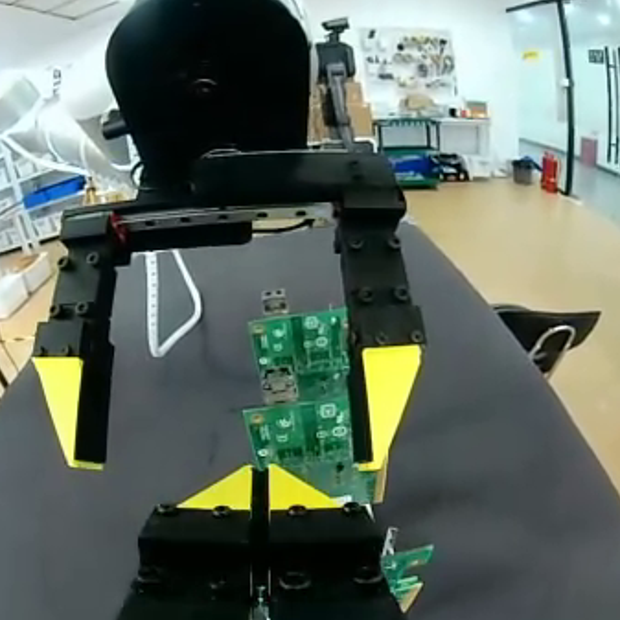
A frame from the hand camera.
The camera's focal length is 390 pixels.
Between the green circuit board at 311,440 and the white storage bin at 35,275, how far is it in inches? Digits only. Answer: 139.4
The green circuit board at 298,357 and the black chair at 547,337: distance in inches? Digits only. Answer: 30.5
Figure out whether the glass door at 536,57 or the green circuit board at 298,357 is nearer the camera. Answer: green circuit board
